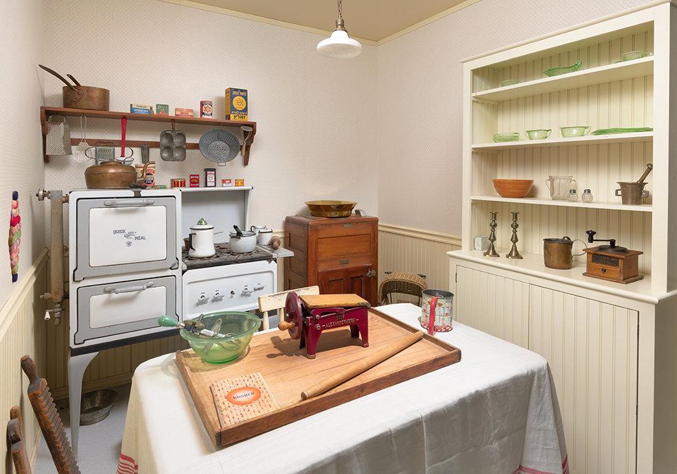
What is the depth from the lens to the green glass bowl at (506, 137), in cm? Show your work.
Edge pixels: (492, 137), (519, 136)
True size parallel to the image plane ≈ 17.0 cm
Size in the image = sqrt((519 - 492)^2 + (137 - 136)^2) = 27 px
Focal length ≈ 430 px
Distance = focal length * true size / size in the image = 430 * 17.0 / 27 = 270.7 cm
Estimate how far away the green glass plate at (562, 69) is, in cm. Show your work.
Edge pixels: (543, 73), (582, 64)
True size parallel to the image plane ≈ 23.0 cm
Size in the image = sqrt((582 - 543)^2 + (73 - 64)^2) = 40 px
Distance = focal length * true size / size in the image = 430 * 23.0 / 40 = 247.2 cm
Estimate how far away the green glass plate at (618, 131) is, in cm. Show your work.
Edge pixels: (590, 132), (652, 128)
True size parallel to the image plane ≈ 31.6 cm
Size in the image = sqrt((652 - 590)^2 + (132 - 128)^2) = 62 px
Distance = focal length * true size / size in the image = 430 * 31.6 / 62 = 219.2 cm
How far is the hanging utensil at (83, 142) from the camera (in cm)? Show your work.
Edge pixels: (85, 116), (77, 162)
True size parallel to the image plane ≈ 32.6 cm
Size in the image = sqrt((85 - 77)^2 + (162 - 116)^2) = 47 px
Distance = focal length * true size / size in the image = 430 * 32.6 / 47 = 298.3 cm
